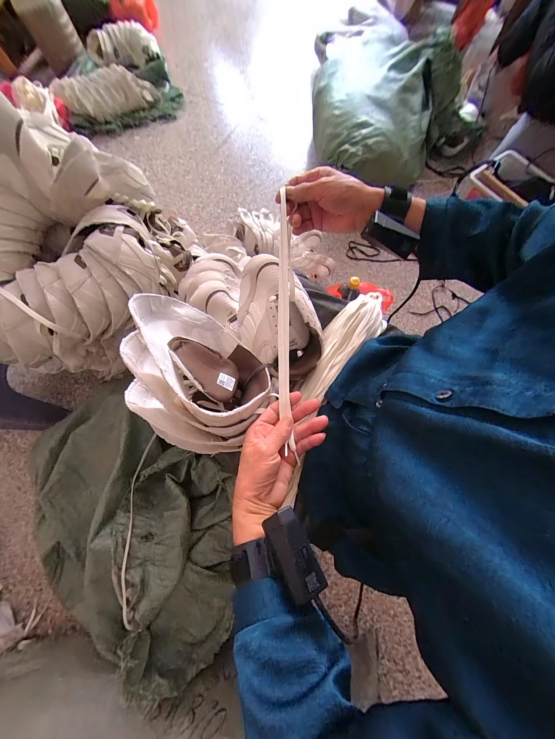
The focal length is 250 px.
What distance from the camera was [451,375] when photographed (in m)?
0.229

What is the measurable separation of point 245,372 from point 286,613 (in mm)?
289

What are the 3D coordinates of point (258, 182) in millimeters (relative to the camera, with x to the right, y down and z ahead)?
(-89, -874, 1151)

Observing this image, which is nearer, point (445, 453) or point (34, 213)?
point (445, 453)

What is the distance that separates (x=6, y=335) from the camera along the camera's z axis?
1.368 ft

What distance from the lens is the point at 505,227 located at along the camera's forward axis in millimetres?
309

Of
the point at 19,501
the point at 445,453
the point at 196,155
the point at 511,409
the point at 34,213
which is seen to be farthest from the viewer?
the point at 196,155

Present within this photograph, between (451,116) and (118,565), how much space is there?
1.915 m

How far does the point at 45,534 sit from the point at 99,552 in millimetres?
163

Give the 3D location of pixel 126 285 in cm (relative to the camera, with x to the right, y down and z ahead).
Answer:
(-26.9, -15.1, 44.0)

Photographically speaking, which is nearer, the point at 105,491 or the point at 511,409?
the point at 511,409

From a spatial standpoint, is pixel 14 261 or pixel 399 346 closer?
pixel 399 346

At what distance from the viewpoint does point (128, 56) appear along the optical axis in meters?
1.390

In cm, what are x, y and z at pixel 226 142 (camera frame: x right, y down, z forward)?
(-25.1, -112.5, 122.1)

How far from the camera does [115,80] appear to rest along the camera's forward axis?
1195mm

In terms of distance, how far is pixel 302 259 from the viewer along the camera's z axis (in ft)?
2.854

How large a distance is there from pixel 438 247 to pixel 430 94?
3.830ft

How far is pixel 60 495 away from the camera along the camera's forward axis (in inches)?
23.37

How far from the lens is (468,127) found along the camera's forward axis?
1.095m

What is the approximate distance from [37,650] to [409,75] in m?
2.067

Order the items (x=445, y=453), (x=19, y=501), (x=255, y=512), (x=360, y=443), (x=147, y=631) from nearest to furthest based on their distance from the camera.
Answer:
1. (x=445, y=453)
2. (x=255, y=512)
3. (x=360, y=443)
4. (x=147, y=631)
5. (x=19, y=501)

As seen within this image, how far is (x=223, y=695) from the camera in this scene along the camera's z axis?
0.507 metres

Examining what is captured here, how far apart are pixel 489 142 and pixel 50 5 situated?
2.179m
